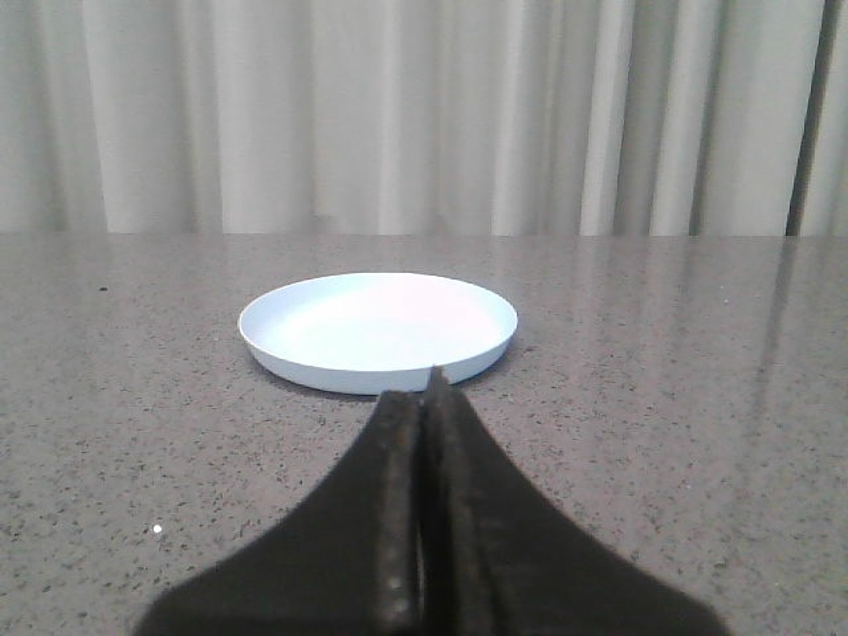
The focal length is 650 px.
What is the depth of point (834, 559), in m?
0.244
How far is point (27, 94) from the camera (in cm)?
70.6
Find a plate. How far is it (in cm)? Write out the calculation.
Location: (363, 334)
Endpoints: (241, 333), (512, 333)
Apparent size = 512 - 241 = 271 px
Real size ≈ 17.3 cm
Depth = focal length * real size / apparent size = 650 * 17.3 / 271 = 41.5 cm
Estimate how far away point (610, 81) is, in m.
0.724
